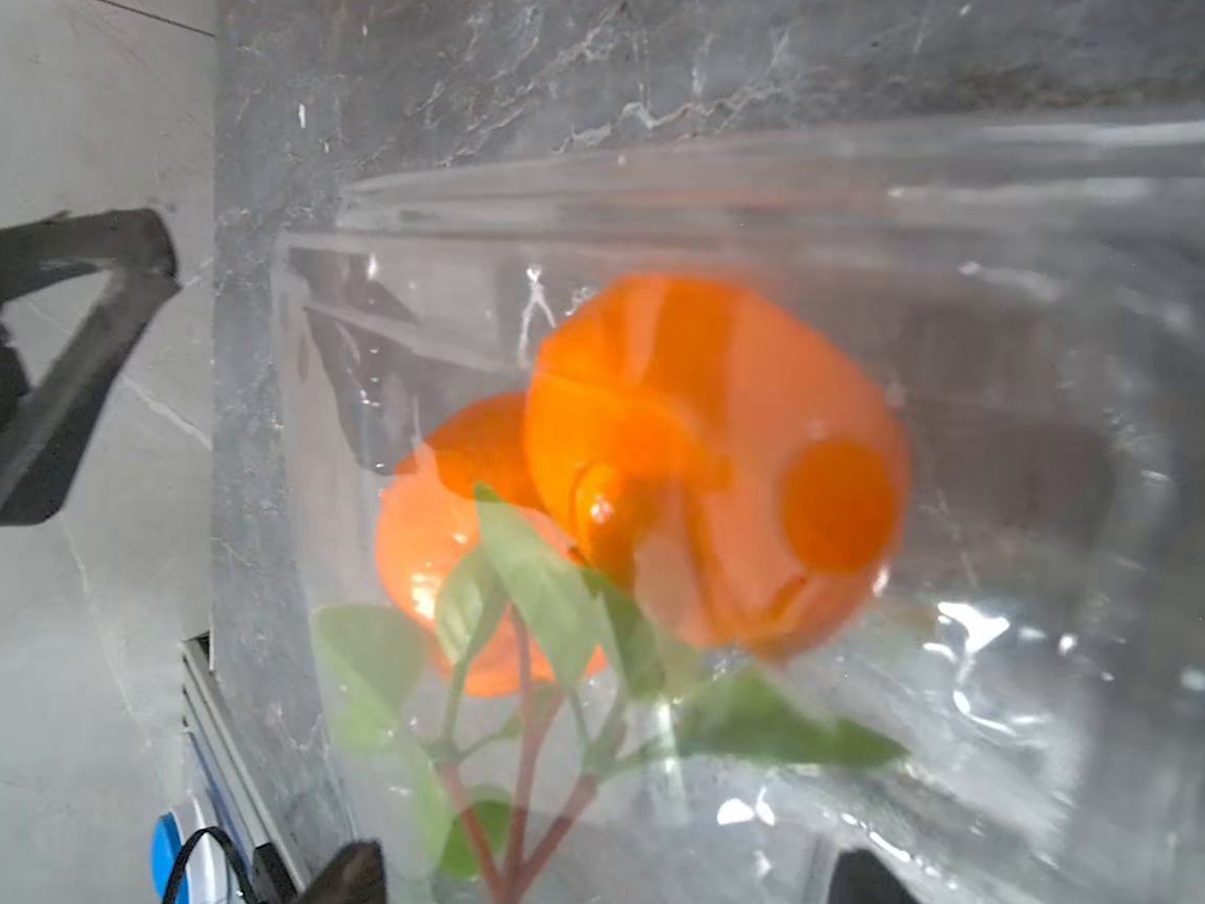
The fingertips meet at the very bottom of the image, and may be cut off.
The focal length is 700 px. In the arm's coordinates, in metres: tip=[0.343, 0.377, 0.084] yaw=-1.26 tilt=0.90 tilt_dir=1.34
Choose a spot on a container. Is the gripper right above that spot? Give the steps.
Container: pixel (1186, 338)
Going straight down, the gripper lands at: (866, 738)
Error right in the image ≈ 0.049 m
Error up in the image ≈ 0.070 m
Image right, in the arm's axes = (cos(yaw), sin(yaw)) = (cos(-1.26), sin(-1.26)) = (0.306, -0.952)
Image up, in the arm's axes = (-sin(yaw), cos(yaw)) = (0.952, 0.306)
Move = error right · image right + error up · image up = 0.049 · (0.306, -0.952) + 0.070 · (0.952, 0.306) = (0.082, -0.025) m
New position = tip + move = (0.343, 0.377) + (0.082, -0.025) = (0.425, 0.352) m
Distance to move = √(0.082² + (-0.025)²) = 0.086 m
Lined up (within 0.02 m)? 0.086 ≥ 0.02, so no
